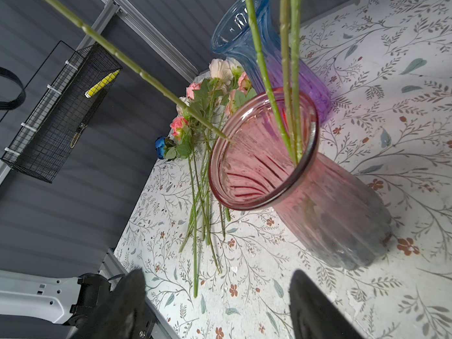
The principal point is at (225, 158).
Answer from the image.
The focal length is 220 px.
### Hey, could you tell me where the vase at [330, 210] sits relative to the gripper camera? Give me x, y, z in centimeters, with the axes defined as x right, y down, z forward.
(10.1, 4.4, 19.2)

